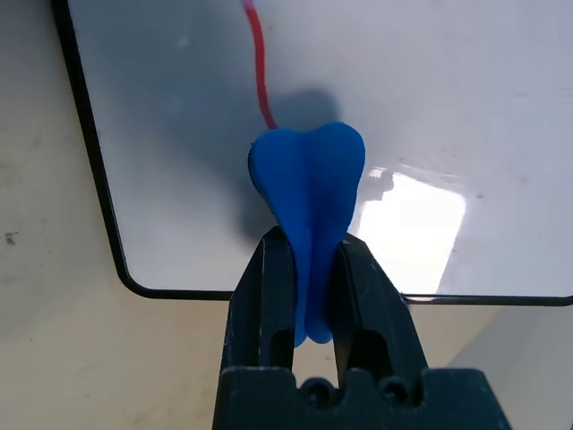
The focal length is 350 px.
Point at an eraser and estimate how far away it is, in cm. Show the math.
Location: (308, 193)
Edge pixels: (303, 132), (326, 342)
Apparent size = sqrt((326 - 303)^2 + (342 - 132)^2) = 211 px
Actual size: about 6.9 cm
Distance from the camera = focal length * actual size / apparent size = 350 * 6.9 / 211 = 11.4 cm
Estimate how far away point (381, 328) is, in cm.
8.0
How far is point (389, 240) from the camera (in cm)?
14.8
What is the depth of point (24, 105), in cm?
11.5
